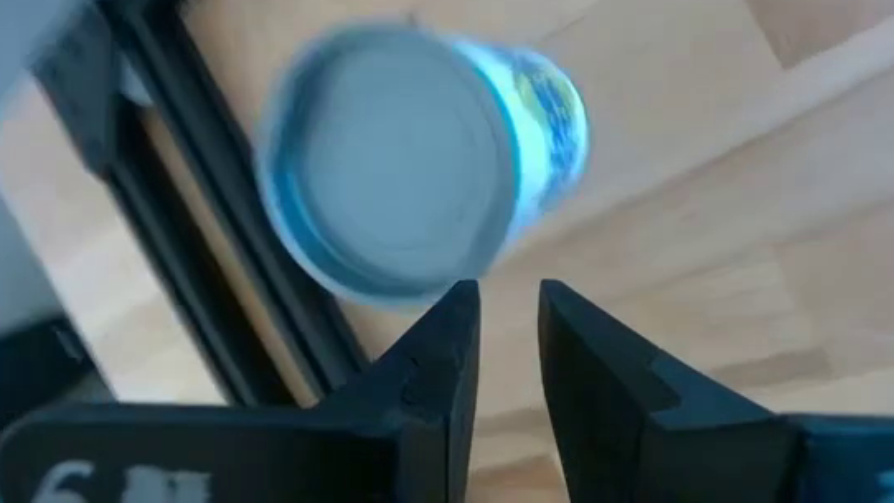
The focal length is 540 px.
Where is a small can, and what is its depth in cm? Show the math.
Position in the image: (421, 145)
Edges: (390, 308), (444, 34)
Apparent span = √((444 - 390)² + (308 - 34)²) = 279 px
Physical span ≈ 6.2 cm
Distance from the camera = focal length × physical span / apparent span = 540 × 6.2 / 279 = 12.0 cm
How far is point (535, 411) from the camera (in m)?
0.21
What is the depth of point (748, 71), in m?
0.16
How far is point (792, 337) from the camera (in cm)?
16.9
